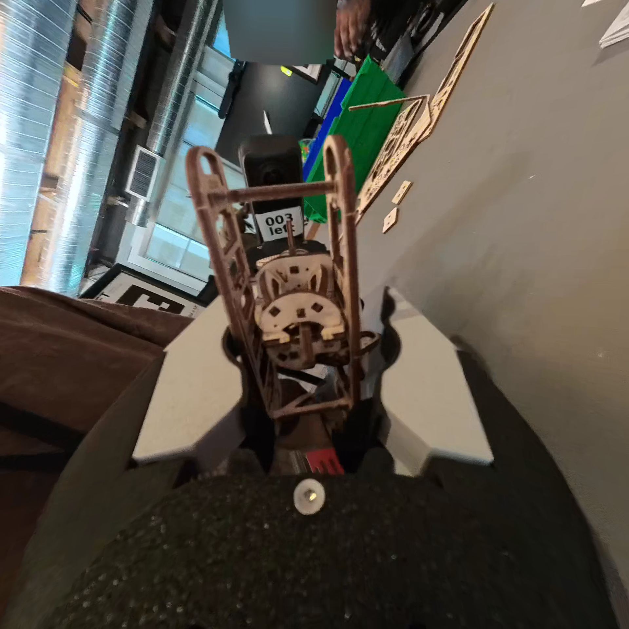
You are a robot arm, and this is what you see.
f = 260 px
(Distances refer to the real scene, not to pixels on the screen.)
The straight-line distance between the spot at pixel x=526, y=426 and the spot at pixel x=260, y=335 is 3.7 inches.
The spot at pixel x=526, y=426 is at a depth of 2.6 inches.
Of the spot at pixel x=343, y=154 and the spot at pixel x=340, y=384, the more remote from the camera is the spot at pixel x=340, y=384.
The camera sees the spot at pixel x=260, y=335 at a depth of 4.5 inches.
